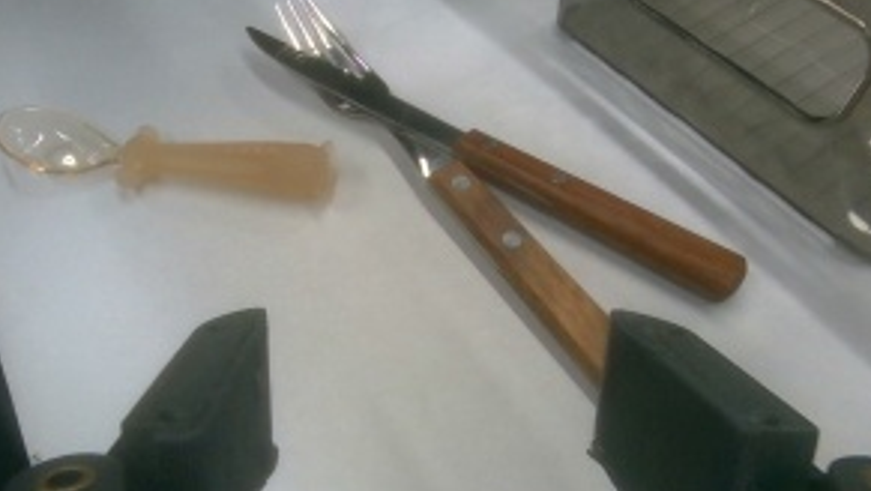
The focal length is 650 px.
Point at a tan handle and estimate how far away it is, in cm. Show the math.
Location: (686, 258)
Edges: (458, 144), (736, 283)
Size in pixels = sqrt((736 - 458)**2 + (283 - 144)**2) = 311 px
Physical size ~ 9.5 cm
Distance = focal length * physical size / size in pixels = 650 * 9.5 / 311 = 19.9 cm
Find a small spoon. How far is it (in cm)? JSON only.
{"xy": [43, 139], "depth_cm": 25.8}
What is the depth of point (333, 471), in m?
0.18
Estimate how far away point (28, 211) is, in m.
0.24
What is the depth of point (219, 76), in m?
0.27
